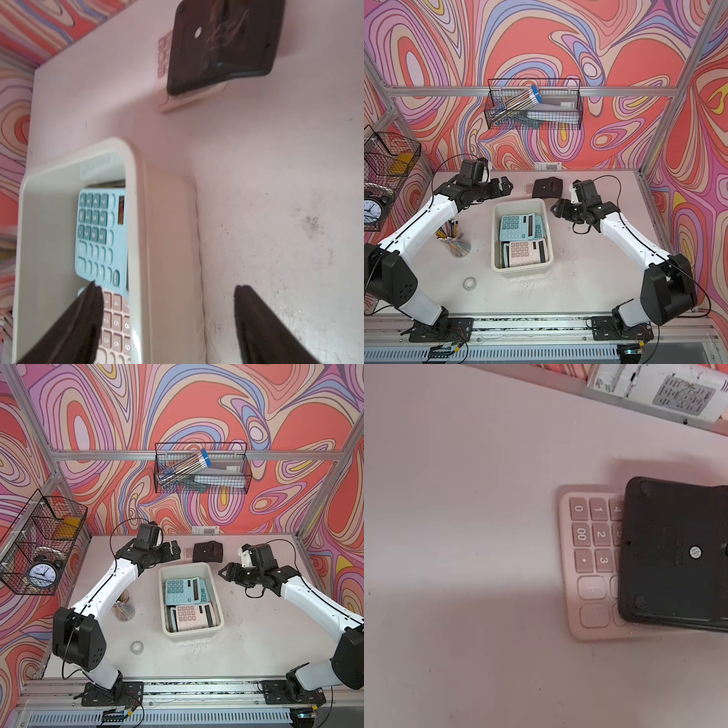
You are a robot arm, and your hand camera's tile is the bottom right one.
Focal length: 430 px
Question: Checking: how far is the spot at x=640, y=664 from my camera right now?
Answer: 34.2 cm

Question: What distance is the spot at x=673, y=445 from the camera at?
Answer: 44.4 cm

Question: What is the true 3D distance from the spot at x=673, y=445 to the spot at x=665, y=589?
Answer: 17.4 cm

